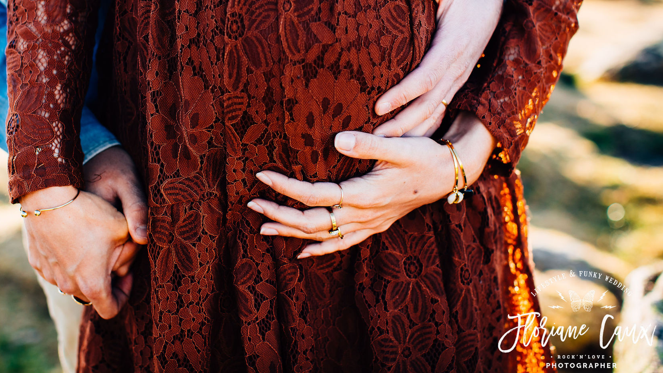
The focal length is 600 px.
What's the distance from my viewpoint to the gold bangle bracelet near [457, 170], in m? The camera is 0.545 m from the gold bangle bracelet near [457, 170].
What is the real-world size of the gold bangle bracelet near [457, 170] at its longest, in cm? Roughly 5.8 cm at its longest.
